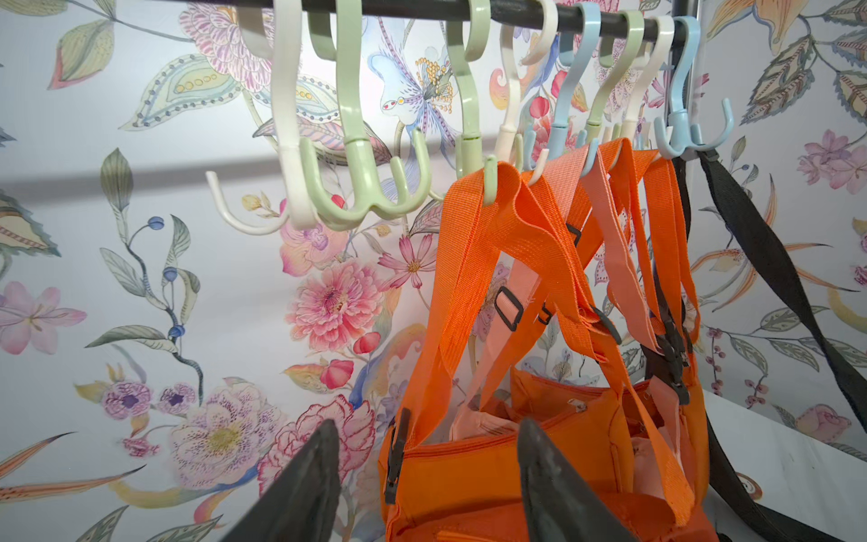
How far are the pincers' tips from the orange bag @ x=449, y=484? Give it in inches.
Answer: 12.0 in
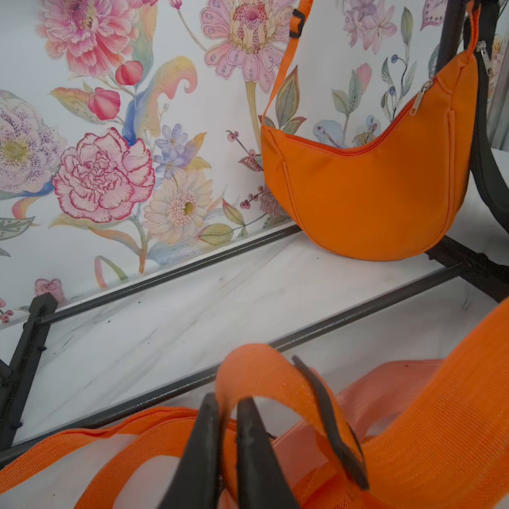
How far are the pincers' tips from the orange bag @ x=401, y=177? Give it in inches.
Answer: 14.0 in
